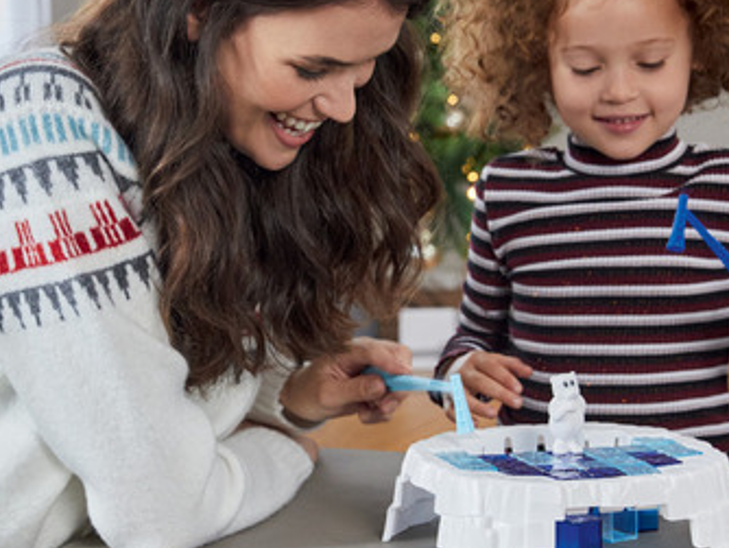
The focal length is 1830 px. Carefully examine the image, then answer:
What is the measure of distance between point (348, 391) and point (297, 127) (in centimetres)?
19

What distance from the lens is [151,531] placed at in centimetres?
104

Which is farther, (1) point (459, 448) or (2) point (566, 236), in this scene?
(2) point (566, 236)

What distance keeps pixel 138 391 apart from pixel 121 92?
0.20 m

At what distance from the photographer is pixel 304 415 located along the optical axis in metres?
1.28

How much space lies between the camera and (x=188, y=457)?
105 centimetres

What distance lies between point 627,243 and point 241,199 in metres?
0.37

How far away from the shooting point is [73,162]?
42.4 inches

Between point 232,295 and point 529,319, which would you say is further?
point 529,319

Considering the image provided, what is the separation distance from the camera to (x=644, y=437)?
1082 mm

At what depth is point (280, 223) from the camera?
1.23 metres

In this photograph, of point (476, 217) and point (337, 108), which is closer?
point (337, 108)

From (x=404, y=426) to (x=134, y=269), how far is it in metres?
2.12

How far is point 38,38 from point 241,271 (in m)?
0.24

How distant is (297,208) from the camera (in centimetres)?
123

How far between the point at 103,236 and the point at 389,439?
197 centimetres

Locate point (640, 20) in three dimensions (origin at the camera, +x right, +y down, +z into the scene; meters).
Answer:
(0.21, -0.19, 1.37)

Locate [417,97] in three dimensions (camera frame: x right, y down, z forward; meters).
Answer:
(0.04, -0.13, 1.31)

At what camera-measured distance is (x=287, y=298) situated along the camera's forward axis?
4.01 feet

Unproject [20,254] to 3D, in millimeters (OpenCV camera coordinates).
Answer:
(-199, -11, 1052)

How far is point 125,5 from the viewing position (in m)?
1.16
